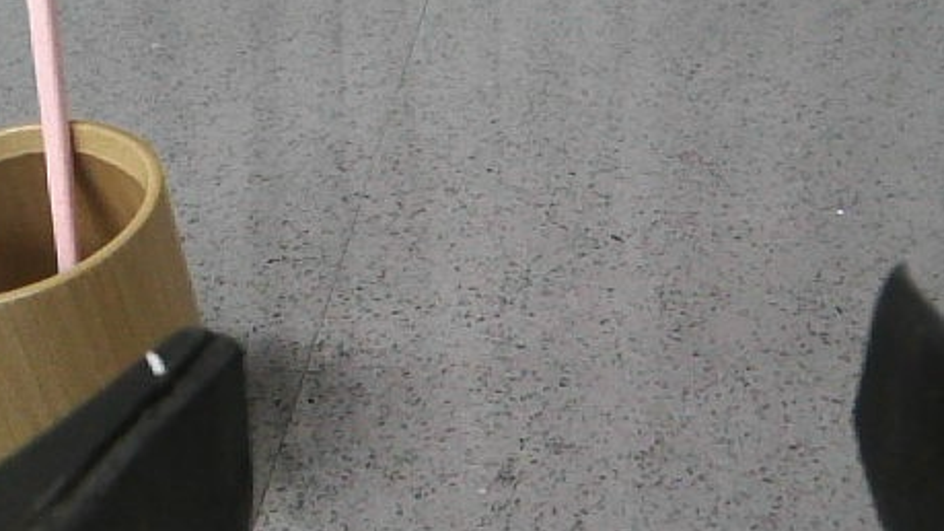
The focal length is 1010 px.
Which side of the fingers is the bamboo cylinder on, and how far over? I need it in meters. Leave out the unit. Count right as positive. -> -0.138
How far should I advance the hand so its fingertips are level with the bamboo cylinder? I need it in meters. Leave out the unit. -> 0.127
